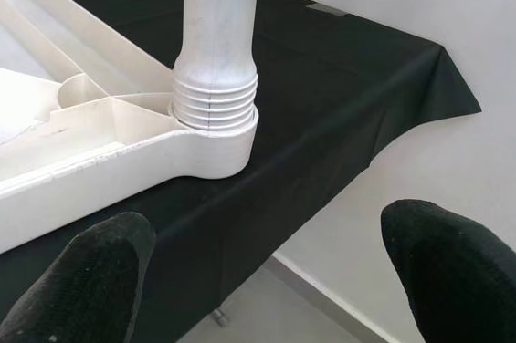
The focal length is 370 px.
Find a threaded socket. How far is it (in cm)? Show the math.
Location: (215, 110)
Opposite edges: (173, 104), (253, 102)
Apparent size = √((253 - 173)² + (104 - 102)²) = 80 px
True size ≈ 4.9 cm
Depth = focal length · true size / apparent size = 370 · 4.9 / 80 = 22.7 cm
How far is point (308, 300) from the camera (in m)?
0.974
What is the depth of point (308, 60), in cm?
43.6
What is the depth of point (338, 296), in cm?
92.3
